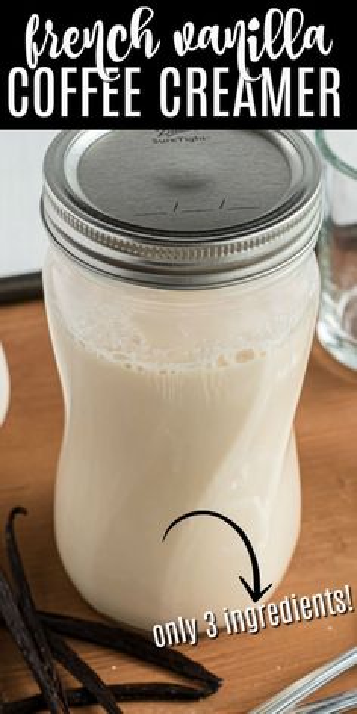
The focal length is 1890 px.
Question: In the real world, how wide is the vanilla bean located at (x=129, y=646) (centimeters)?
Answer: 0.8 centimeters.

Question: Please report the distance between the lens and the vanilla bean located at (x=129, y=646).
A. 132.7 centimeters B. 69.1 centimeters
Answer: B.

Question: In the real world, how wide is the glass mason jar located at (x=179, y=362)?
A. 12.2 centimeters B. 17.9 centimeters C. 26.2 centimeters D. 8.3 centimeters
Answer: D.

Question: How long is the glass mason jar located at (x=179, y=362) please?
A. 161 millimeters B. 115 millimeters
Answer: A.

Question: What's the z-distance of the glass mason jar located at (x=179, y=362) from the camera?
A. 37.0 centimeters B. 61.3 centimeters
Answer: B.

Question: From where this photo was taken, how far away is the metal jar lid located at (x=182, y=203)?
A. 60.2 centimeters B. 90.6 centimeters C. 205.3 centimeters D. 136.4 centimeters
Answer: A.

